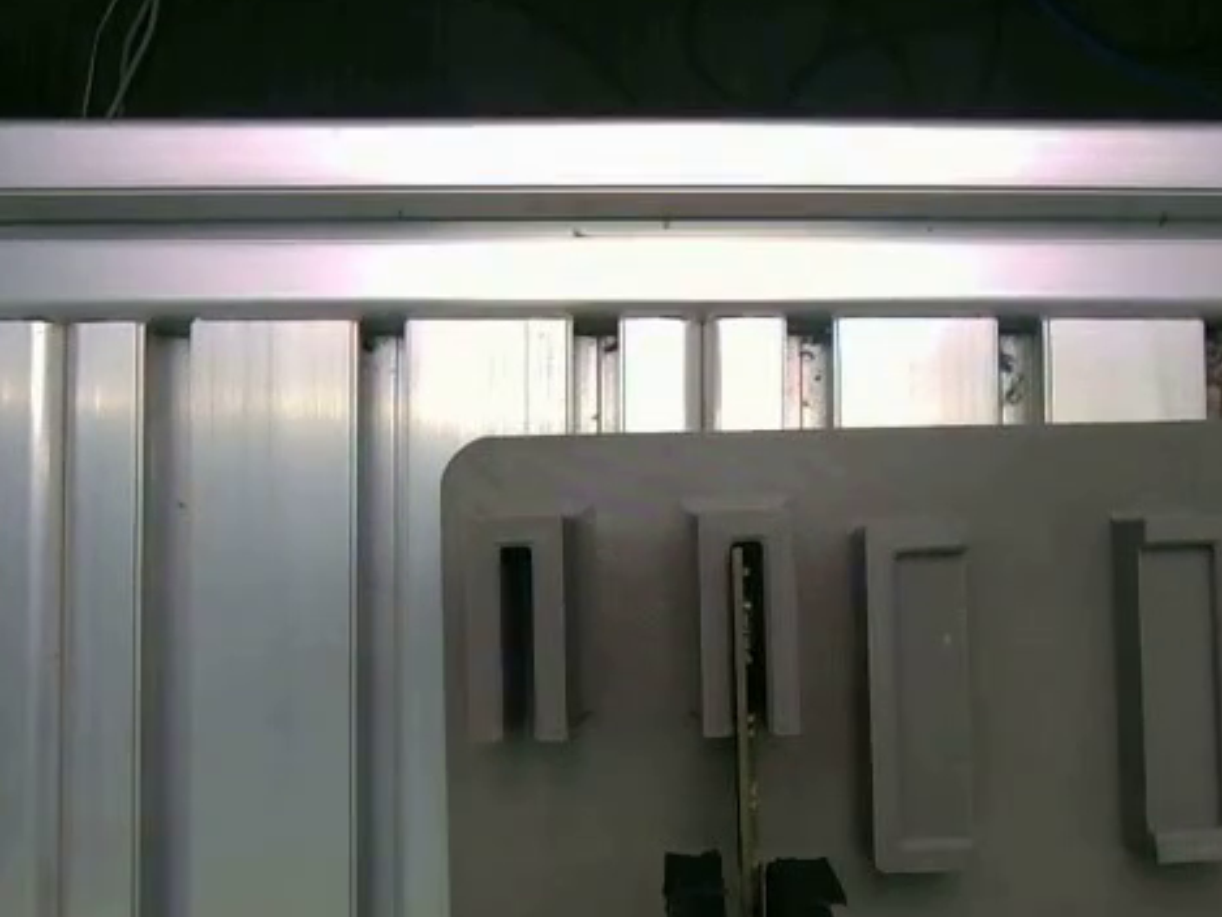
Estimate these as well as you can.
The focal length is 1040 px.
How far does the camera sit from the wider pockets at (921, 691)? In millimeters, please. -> About 174 millimeters.
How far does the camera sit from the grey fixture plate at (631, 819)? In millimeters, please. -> About 182 millimeters.
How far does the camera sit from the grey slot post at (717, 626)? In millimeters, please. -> About 166 millimeters.
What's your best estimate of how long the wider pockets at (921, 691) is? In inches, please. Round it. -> Maybe 2 inches.
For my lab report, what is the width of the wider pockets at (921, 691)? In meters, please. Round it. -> Maybe 0.02 meters.
